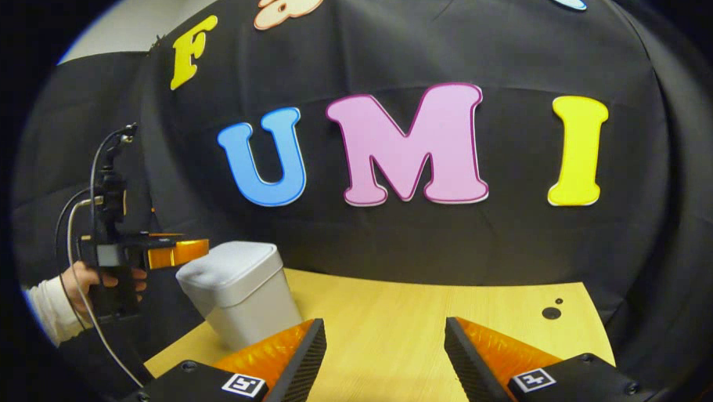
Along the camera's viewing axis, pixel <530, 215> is 500 mm out.
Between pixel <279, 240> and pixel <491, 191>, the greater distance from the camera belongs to pixel <279, 240>.
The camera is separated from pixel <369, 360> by 451 mm.
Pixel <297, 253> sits 858 mm from the camera.
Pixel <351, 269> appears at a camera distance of 803 mm.
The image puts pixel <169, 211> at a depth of 934 mm.
